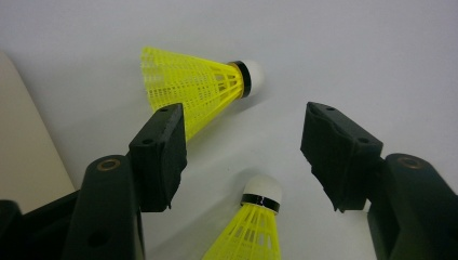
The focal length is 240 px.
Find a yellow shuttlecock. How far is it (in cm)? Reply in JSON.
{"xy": [201, 83], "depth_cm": 14.3}
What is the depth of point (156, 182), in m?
0.076
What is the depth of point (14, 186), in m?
0.151
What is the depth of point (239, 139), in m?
0.179
